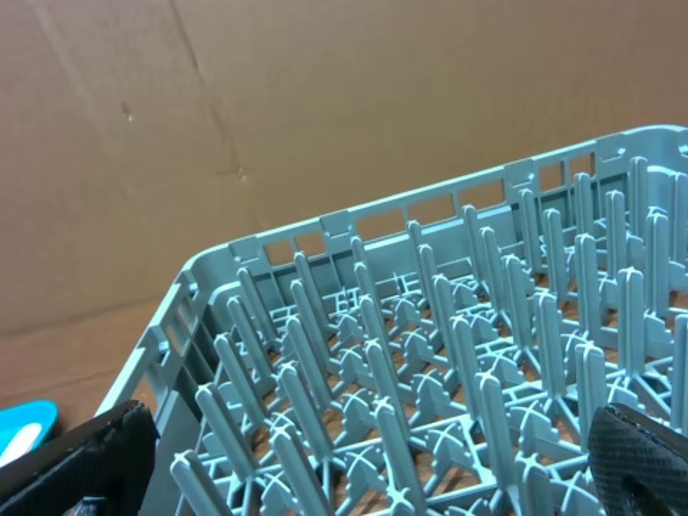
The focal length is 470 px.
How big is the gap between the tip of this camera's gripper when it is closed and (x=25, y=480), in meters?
0.06

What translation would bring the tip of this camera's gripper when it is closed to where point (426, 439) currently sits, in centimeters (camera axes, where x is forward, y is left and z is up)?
(19.7, -4.7, -8.1)

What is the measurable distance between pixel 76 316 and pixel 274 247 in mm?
389

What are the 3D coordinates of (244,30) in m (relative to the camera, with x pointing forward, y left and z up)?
(0.521, 0.110, 0.253)

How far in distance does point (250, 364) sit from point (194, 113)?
0.32m

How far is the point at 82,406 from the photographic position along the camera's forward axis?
18.83 inches

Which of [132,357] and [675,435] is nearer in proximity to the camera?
[675,435]

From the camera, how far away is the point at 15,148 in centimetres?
58.5

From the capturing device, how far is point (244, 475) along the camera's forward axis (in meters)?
0.30

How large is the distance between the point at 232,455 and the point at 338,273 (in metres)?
0.22

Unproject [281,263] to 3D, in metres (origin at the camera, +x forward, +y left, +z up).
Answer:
(0.475, 0.062, -0.005)

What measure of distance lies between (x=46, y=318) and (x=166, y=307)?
43.0 cm

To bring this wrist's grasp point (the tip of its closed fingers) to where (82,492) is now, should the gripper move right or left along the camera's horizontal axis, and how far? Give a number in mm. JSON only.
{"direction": "left", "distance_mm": 47}

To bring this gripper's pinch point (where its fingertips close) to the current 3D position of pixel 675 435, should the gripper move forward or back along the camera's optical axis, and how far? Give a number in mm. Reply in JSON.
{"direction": "back", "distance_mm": 23}

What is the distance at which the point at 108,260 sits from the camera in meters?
0.65

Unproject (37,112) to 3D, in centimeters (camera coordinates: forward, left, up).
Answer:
(56.5, 36.0, 17.2)

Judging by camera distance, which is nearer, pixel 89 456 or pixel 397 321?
pixel 89 456

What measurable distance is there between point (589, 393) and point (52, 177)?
0.64m

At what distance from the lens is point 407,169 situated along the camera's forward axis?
586mm

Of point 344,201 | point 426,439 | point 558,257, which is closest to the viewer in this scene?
point 426,439

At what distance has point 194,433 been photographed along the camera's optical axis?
13.57 inches

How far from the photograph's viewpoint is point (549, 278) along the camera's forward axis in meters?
0.40

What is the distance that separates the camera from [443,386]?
32.5 cm

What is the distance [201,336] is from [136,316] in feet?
0.87

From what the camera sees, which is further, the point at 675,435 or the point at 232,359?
the point at 232,359

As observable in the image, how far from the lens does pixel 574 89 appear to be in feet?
1.77

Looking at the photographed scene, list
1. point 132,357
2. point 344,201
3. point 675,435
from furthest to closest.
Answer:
1. point 344,201
2. point 132,357
3. point 675,435
